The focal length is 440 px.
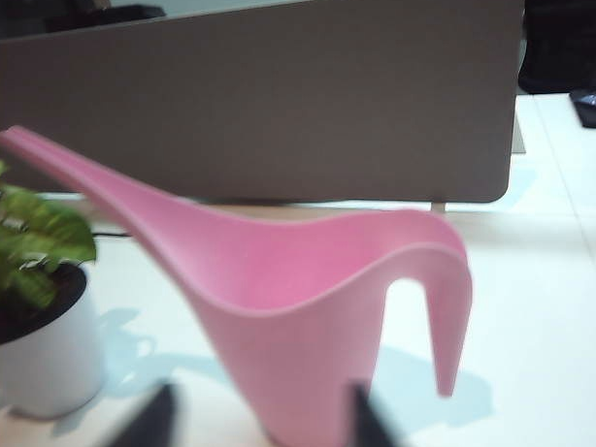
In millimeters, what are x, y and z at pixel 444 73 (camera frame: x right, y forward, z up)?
(202, 610, 208)

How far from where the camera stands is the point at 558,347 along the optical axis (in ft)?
1.486

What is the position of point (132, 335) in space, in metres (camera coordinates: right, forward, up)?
(-0.212, 0.573, -0.143)

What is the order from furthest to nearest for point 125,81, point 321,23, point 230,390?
point 125,81, point 321,23, point 230,390

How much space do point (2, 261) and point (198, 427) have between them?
0.232m

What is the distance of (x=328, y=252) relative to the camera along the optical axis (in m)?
0.373

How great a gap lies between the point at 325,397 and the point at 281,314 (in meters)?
0.095

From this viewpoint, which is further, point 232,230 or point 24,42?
point 24,42

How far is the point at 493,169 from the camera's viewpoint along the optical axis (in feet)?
2.176

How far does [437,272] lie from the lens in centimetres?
28.8

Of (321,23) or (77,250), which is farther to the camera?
(321,23)

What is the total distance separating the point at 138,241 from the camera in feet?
1.053

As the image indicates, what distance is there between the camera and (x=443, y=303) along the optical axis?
305mm

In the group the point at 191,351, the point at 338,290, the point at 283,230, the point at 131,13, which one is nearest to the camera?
the point at 338,290

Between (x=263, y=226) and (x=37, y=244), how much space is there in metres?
0.186

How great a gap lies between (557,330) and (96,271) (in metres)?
0.660

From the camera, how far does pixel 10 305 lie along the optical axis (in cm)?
42.7

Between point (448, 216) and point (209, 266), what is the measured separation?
490 mm

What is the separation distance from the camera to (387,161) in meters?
0.708

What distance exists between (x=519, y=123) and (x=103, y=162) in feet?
3.132

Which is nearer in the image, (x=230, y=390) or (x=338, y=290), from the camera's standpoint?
(x=338, y=290)

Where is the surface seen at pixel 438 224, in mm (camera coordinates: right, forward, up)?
(100, 314, -1)

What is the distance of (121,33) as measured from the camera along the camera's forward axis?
0.730 meters
